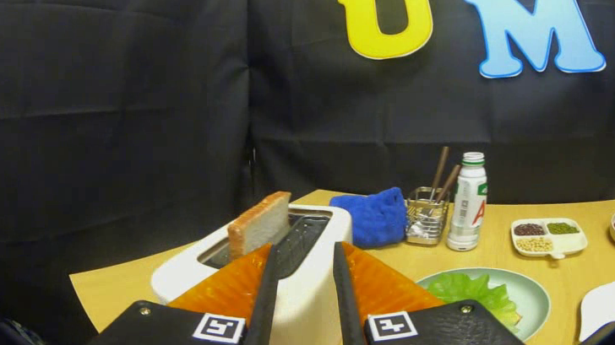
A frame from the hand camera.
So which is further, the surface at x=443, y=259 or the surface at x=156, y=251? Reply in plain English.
Given the surface at x=443, y=259 and the surface at x=156, y=251, the farther one from the lens is the surface at x=156, y=251.
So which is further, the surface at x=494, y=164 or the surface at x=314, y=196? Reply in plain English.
Given the surface at x=494, y=164 and the surface at x=314, y=196, the farther one from the lens is the surface at x=314, y=196.
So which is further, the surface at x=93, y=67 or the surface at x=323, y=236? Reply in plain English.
Given the surface at x=93, y=67 and the surface at x=323, y=236, the farther one from the lens is the surface at x=93, y=67.
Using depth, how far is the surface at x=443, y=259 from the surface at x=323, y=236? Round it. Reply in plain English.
Straight-line distance, the surface at x=443, y=259 to the surface at x=323, y=236: 32 cm.
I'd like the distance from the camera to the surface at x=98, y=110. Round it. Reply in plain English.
The surface at x=98, y=110 appears at a camera distance of 61 cm.
